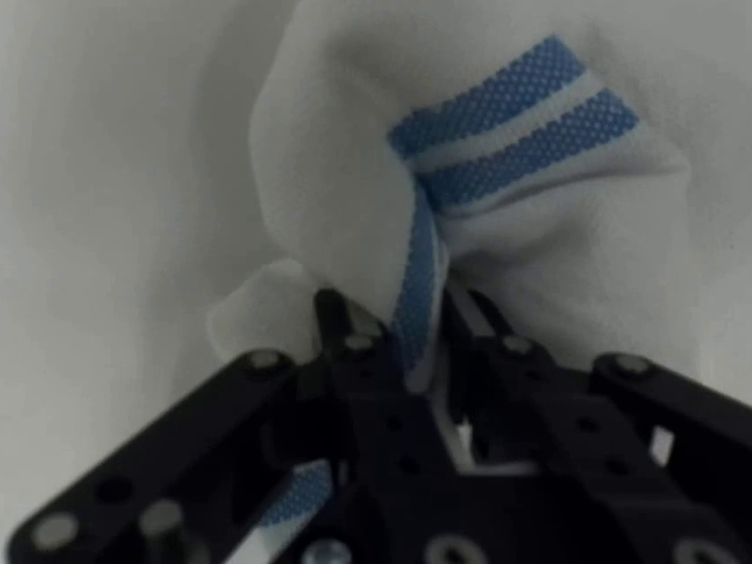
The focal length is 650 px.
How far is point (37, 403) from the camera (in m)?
0.22
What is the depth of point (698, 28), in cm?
14.5
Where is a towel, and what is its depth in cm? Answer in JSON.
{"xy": [455, 159], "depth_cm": 14.8}
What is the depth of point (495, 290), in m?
0.16
